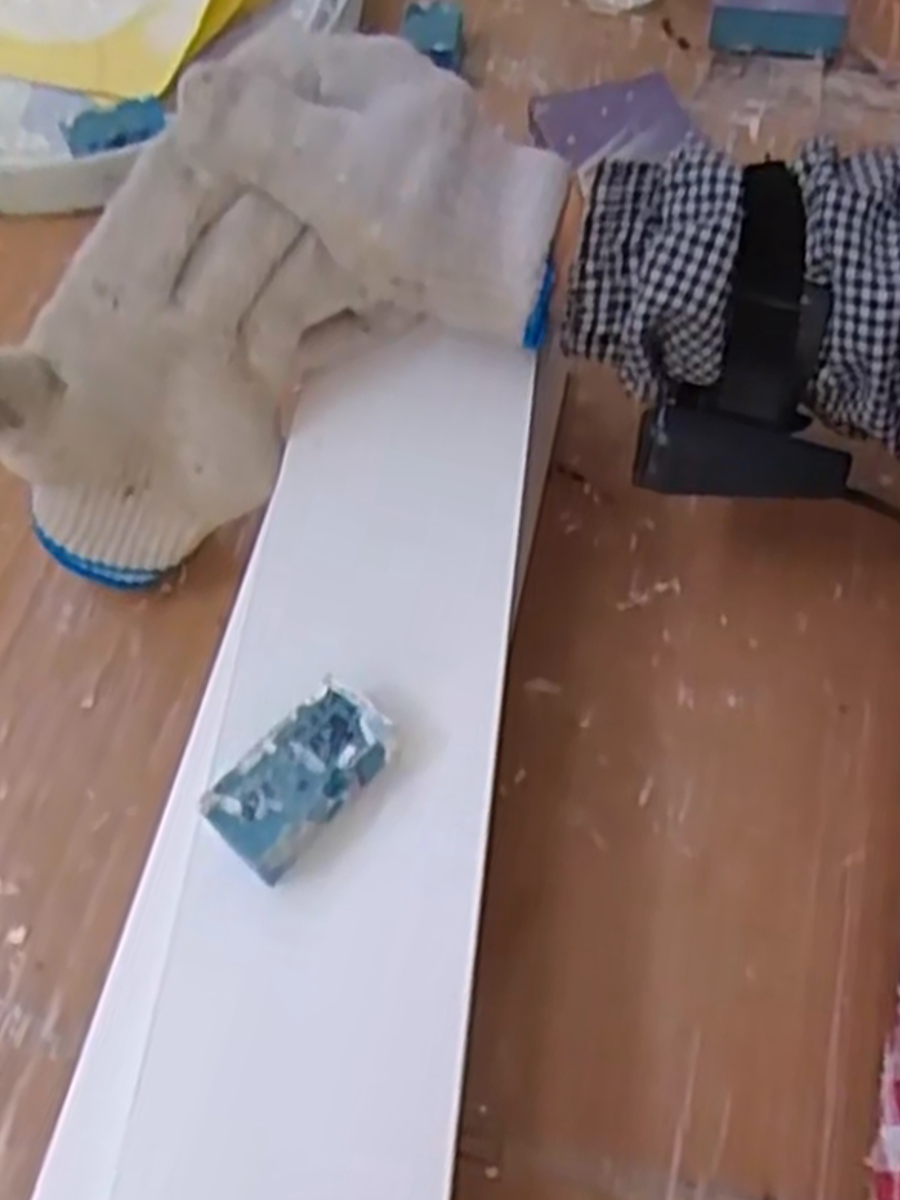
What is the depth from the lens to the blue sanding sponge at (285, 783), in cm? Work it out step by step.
Edges: (373, 704), (230, 848)
Physical size across the view: about 5.6 cm
Size in pixels = sqrt((373 - 230)^2 + (848 - 704)^2) = 203 px
Focal length: about 1180 px
Distance = focal length * physical size / size in pixels = 1180 * 5.6 / 203 = 32.6 cm
